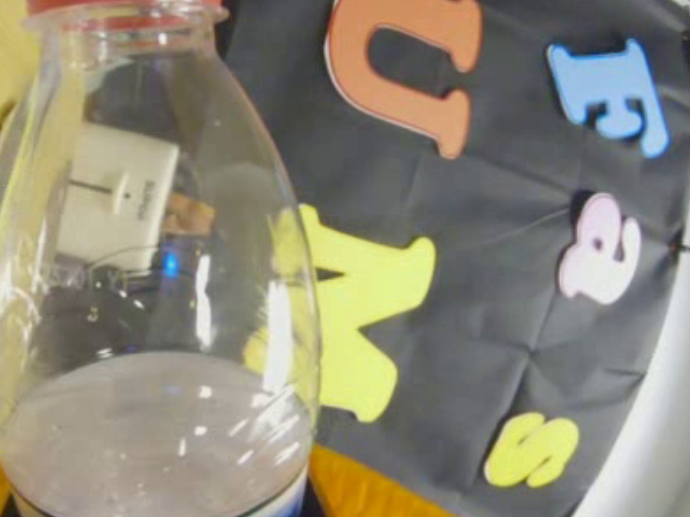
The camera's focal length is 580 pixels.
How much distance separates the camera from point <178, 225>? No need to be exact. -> Around 83 millimeters.
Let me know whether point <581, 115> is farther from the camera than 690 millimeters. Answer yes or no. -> yes
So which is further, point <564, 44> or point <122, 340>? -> Point <564, 44>, it's more distant.
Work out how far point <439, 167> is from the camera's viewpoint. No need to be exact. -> It's about 1018 millimeters away.
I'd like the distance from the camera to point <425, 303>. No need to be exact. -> Somewhere near 1026 millimeters.
